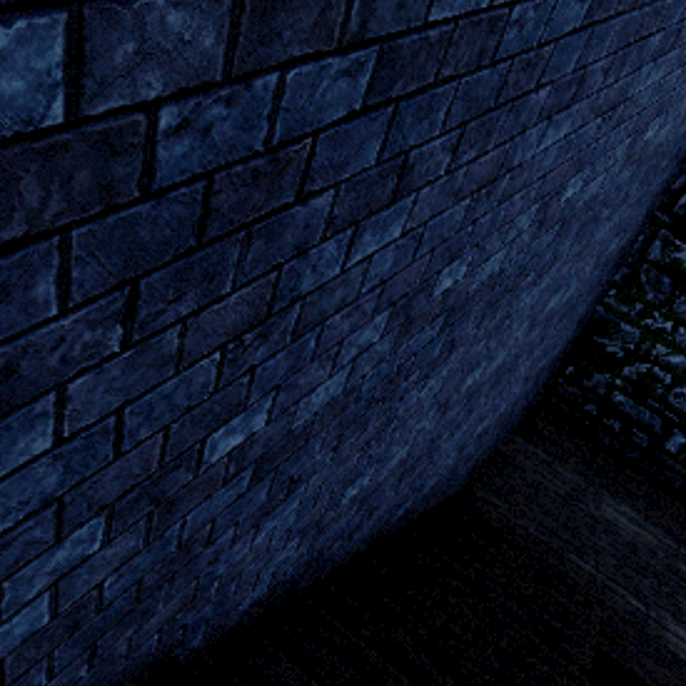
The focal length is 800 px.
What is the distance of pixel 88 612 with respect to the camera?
7.72ft

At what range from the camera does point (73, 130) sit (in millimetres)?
1290

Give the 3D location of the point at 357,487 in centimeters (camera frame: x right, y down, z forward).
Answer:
(7, 87, 460)

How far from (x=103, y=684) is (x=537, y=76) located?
2775mm

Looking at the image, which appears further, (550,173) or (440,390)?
(440,390)

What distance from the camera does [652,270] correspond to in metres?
9.59

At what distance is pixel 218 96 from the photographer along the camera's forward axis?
1559 mm

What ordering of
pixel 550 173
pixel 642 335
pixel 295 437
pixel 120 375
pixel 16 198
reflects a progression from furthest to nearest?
pixel 642 335, pixel 550 173, pixel 295 437, pixel 120 375, pixel 16 198

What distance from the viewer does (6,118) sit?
1.17 m

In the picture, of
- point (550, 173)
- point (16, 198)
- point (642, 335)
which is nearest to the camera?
point (16, 198)

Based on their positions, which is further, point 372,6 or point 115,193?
point 372,6

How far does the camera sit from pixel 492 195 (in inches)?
138

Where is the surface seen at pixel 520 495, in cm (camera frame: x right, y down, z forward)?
(210, 188, 958)

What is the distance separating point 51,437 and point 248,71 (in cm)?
85

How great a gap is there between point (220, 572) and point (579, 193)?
3220mm

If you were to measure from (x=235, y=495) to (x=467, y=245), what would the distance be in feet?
5.04

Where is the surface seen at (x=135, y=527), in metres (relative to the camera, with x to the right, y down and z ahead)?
(-0.63, 0.56, 2.31)

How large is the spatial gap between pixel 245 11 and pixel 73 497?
45.5 inches

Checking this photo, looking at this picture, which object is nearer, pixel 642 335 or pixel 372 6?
pixel 372 6

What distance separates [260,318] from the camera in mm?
2242

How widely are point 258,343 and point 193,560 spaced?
41.3 inches

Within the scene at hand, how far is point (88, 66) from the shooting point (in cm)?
125

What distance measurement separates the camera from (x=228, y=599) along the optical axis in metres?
3.63
